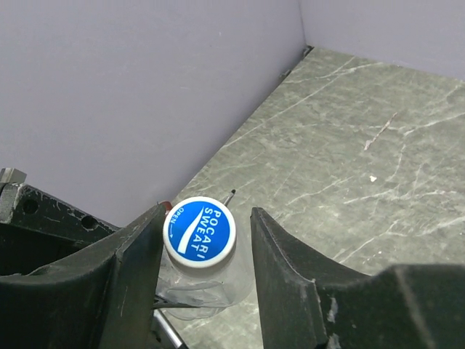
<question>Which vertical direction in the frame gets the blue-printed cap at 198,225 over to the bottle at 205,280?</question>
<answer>Down</answer>
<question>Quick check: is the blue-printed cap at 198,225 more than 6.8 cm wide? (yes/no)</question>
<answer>No</answer>
